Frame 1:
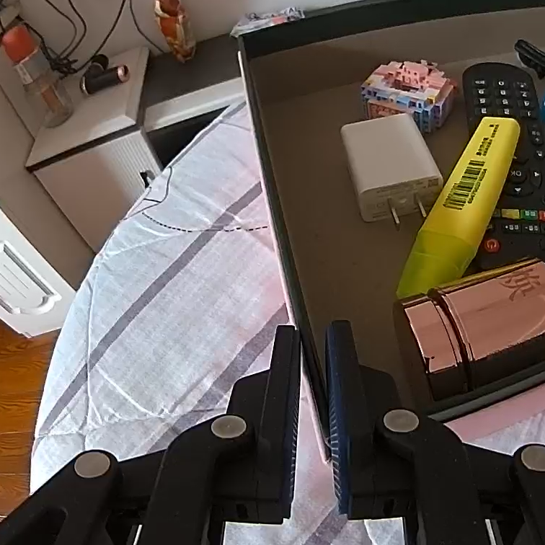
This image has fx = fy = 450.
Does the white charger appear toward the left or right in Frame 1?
right

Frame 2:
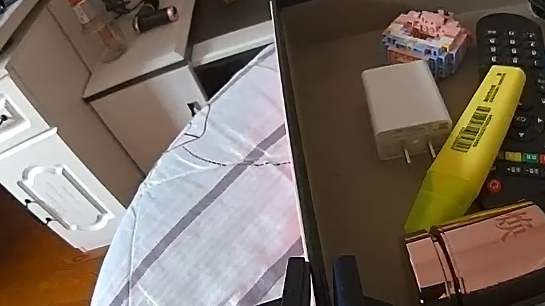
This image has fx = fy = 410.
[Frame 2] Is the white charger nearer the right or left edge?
right

